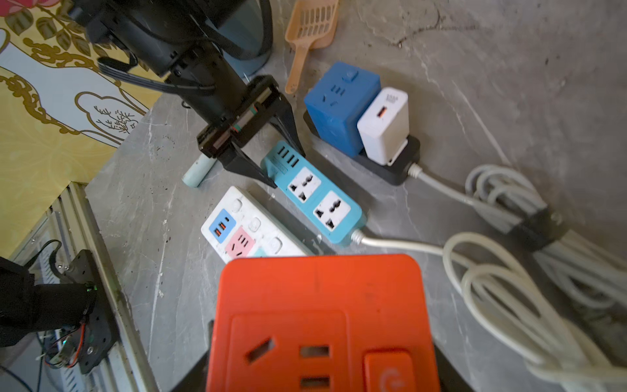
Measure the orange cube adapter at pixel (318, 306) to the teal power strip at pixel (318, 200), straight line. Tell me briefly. 19.9 centimeters or so.
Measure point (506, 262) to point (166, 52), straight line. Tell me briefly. 33.3 centimeters or so.
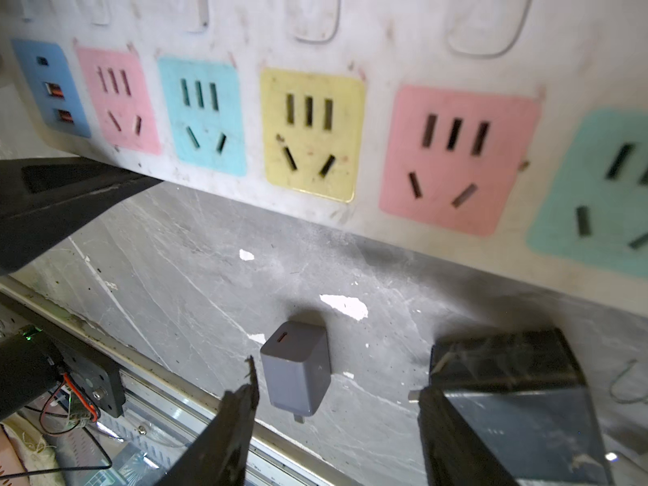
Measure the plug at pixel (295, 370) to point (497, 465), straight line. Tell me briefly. 8.9 centimeters or so.
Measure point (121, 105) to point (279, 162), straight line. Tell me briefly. 6.8 centimeters or so.
